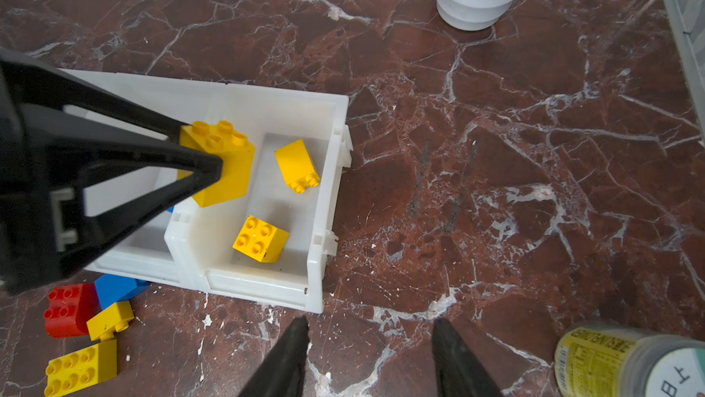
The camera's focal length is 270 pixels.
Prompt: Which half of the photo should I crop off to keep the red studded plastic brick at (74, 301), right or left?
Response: right

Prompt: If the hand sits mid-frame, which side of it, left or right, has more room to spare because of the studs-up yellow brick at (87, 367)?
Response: right

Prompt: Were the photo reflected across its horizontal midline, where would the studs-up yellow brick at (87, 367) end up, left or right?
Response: left

